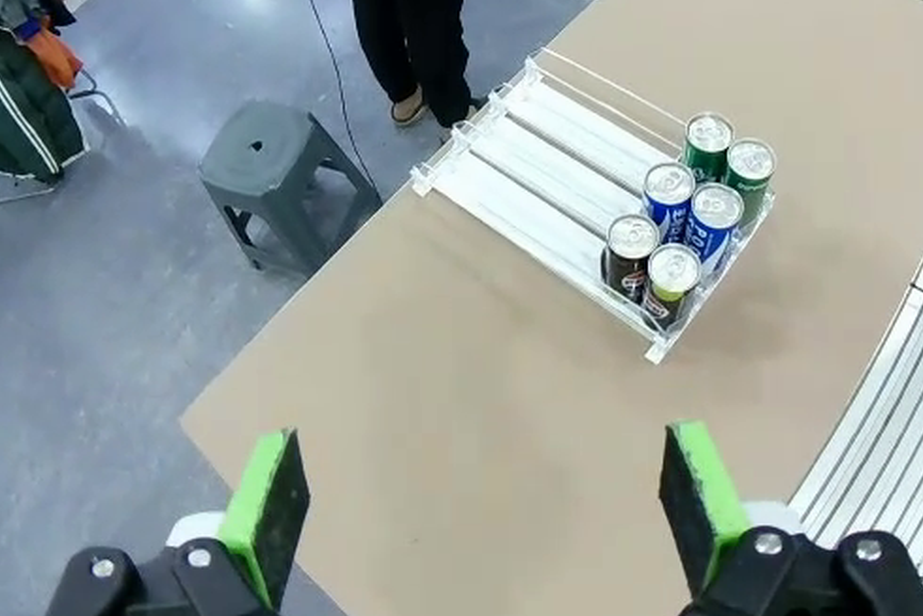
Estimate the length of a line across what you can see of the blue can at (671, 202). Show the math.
Real span ≈ 4.7 cm
Opposite edges: (643, 202), (690, 202)
Span in the image = 690 − 643 = 47 px
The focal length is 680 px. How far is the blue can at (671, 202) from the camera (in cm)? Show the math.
Depth = focal length × real span ÷ span in the image = 680 × 4.7 ÷ 47 = 68.0 cm
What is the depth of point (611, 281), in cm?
70.7
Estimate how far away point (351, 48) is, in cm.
227.9
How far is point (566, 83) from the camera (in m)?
0.919
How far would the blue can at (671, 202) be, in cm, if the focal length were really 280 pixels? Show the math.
Depth = focal length × real span ÷ span in the image = 280 × 4.7 ÷ 47 = 28.0 cm
